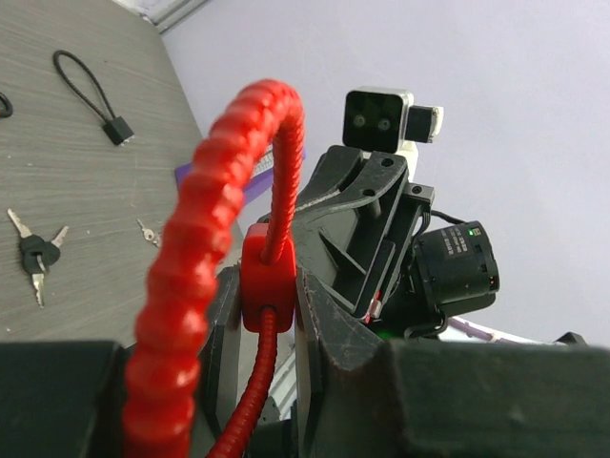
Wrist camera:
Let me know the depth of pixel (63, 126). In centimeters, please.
47.1 cm
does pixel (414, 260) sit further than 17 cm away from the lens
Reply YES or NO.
YES
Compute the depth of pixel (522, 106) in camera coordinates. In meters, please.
0.706 m
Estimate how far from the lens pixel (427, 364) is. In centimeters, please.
3.5 cm
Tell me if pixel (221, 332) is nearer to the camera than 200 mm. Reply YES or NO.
YES
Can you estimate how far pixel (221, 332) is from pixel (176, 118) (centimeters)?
72.3 cm
